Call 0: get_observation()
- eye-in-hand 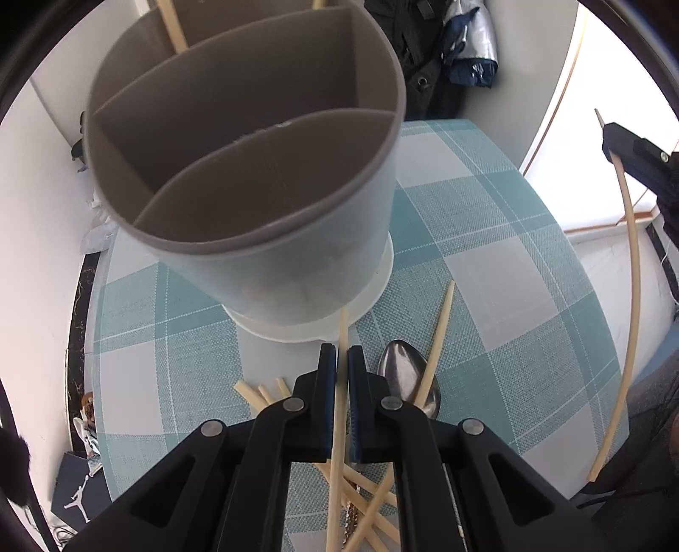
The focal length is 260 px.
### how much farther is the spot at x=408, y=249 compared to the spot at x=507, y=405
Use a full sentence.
Along the optical axis, the spot at x=408, y=249 is offset behind the spot at x=507, y=405 by 5.2 centimetres.

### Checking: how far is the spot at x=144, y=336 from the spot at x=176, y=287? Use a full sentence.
As the crow flies, the spot at x=144, y=336 to the spot at x=176, y=287 is 5.2 centimetres.

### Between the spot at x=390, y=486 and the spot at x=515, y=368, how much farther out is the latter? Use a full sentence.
Taking the spot at x=390, y=486 as the reference, the spot at x=515, y=368 is farther away by 2.8 centimetres.

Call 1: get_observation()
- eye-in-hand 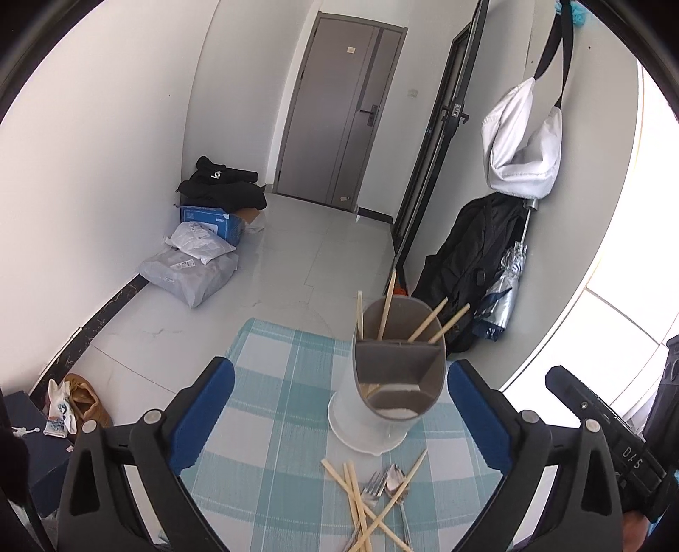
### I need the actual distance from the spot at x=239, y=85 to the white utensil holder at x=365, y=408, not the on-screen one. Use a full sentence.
The distance separating the spot at x=239, y=85 and the white utensil holder at x=365, y=408 is roughly 180.6 centimetres.

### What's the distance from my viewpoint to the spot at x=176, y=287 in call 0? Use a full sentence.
The depth at the spot at x=176, y=287 in call 0 is 19.0 centimetres.

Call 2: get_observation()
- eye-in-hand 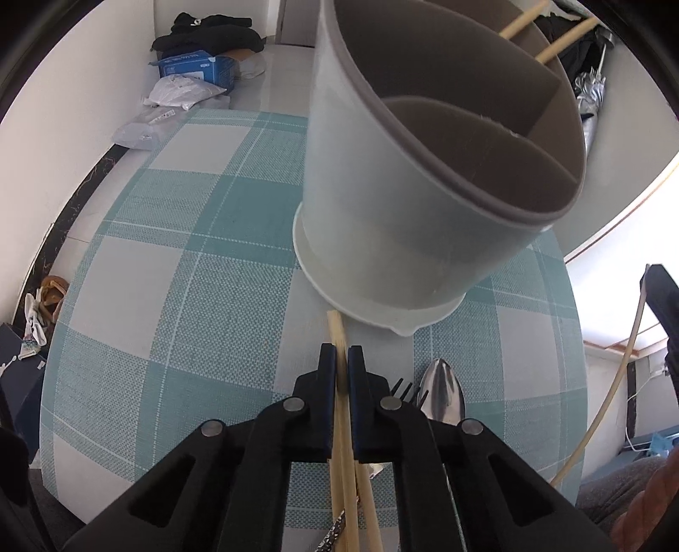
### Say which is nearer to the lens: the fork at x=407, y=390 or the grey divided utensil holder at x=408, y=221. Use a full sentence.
Of the fork at x=407, y=390 and the grey divided utensil holder at x=408, y=221, the camera is closer to the grey divided utensil holder.

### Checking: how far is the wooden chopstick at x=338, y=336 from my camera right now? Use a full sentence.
The camera sees the wooden chopstick at x=338, y=336 at a depth of 12.6 centimetres.

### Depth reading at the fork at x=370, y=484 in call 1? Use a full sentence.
The fork at x=370, y=484 in call 1 appears at a camera distance of 25.6 centimetres.

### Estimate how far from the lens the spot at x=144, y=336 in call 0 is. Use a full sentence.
Relative to the camera, the spot at x=144, y=336 in call 0 sits at a depth of 17.3 centimetres.

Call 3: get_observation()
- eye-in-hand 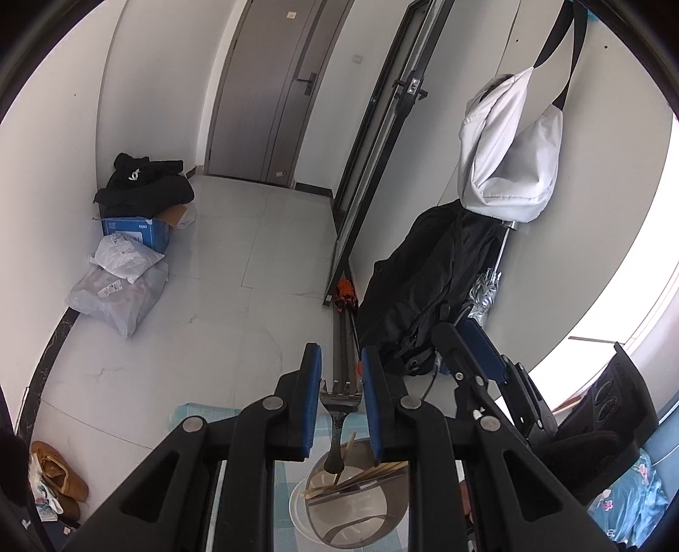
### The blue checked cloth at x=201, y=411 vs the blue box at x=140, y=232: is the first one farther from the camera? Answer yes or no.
No

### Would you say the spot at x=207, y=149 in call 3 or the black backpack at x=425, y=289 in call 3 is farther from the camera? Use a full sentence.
Comparing the black backpack at x=425, y=289 in call 3 and the spot at x=207, y=149 in call 3, the more distant object is the spot at x=207, y=149 in call 3.

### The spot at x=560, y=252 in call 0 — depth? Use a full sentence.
The camera is separated from the spot at x=560, y=252 in call 0 by 17.6 centimetres.

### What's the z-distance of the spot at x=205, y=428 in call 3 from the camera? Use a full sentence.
Along the camera's viewing axis, the spot at x=205, y=428 in call 3 is 6.4 centimetres out.

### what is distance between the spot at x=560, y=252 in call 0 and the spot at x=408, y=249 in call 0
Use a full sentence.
The distance of the spot at x=560, y=252 in call 0 from the spot at x=408, y=249 in call 0 is about 15.4 centimetres.

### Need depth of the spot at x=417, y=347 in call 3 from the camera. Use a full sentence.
The spot at x=417, y=347 in call 3 appears at a camera distance of 52.5 centimetres.

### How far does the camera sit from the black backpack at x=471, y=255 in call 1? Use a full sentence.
The black backpack at x=471, y=255 in call 1 appears at a camera distance of 50.8 centimetres.

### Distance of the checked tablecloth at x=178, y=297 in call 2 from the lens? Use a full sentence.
The estimated depth of the checked tablecloth at x=178, y=297 in call 2 from the camera is 12.7 centimetres.

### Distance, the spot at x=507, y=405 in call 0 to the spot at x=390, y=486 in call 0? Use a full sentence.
Taking depth into account, the spot at x=507, y=405 in call 0 and the spot at x=390, y=486 in call 0 are 9.2 centimetres apart.

